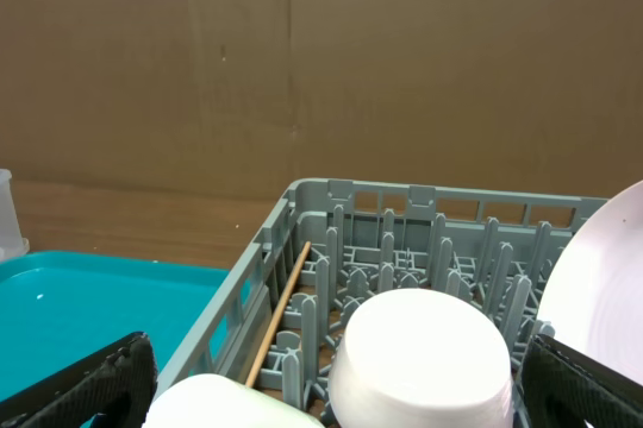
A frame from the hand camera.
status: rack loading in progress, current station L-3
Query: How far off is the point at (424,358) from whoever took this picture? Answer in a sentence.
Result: That's 217 millimetres.
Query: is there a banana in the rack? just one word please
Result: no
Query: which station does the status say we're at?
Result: the status says the current station is L-3.
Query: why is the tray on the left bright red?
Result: it's not red, it's teal
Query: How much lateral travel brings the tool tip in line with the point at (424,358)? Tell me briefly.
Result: 49 millimetres to the right or so.
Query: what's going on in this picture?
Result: a gripper is over a grey plastic dish rack holding white dishes and a thin wooden stick, with a teal tray off to the left.
